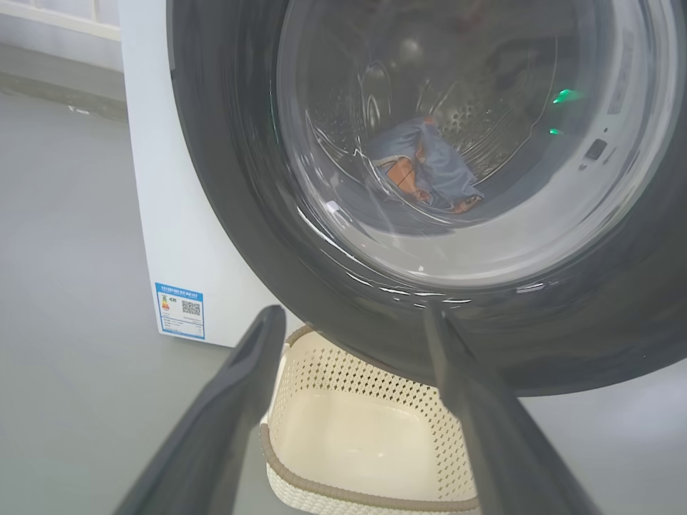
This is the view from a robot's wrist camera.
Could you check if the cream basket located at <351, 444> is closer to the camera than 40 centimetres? nope
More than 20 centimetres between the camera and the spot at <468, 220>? yep
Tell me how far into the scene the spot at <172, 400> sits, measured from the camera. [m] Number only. 0.507
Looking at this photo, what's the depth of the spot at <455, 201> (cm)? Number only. 43.4
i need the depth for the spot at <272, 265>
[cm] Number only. 39.6
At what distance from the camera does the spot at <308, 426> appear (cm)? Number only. 52.6
